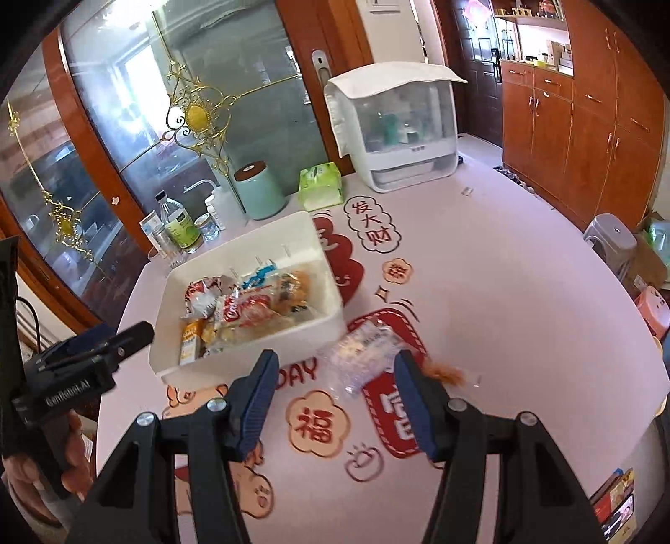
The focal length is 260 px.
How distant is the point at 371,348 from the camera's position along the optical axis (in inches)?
11.90

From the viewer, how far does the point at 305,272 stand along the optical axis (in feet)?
1.31

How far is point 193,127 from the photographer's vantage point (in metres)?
0.50

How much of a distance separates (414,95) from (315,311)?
0.49 meters

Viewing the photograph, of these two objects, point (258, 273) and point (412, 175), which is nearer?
point (258, 273)

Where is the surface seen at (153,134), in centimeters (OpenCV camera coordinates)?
(-49.7, -42.0, 47.0)

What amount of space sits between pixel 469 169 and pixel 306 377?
0.64 meters

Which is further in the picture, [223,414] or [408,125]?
[408,125]

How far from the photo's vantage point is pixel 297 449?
26.9 cm

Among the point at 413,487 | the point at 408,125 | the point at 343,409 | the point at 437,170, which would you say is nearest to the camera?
the point at 413,487

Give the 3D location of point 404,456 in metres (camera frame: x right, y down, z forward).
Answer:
(0.077, 0.190, 0.236)

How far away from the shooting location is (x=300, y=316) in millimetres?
359

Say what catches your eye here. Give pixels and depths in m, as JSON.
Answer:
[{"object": "pink cartoon-printed tablecloth", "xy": [482, 292], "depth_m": 0.342}]

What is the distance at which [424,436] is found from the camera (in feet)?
0.24

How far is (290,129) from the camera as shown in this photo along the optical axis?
0.59 m

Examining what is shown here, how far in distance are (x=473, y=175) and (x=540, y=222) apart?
0.23 meters

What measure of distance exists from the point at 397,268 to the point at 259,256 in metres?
0.26

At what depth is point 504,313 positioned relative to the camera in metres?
0.31
